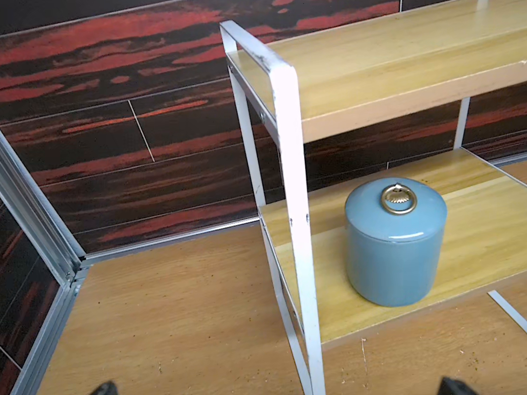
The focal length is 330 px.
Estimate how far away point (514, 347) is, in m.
0.39
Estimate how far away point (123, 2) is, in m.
0.45
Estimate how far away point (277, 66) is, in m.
0.14
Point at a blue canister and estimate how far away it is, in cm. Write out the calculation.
Location: (394, 210)
Edges: (395, 178), (395, 306)
Span in pixels = 306 - 178 = 128 px
True span ≈ 9.7 cm
Distance = focal length * true span / span in pixels = 330 * 9.7 / 128 = 25.0 cm
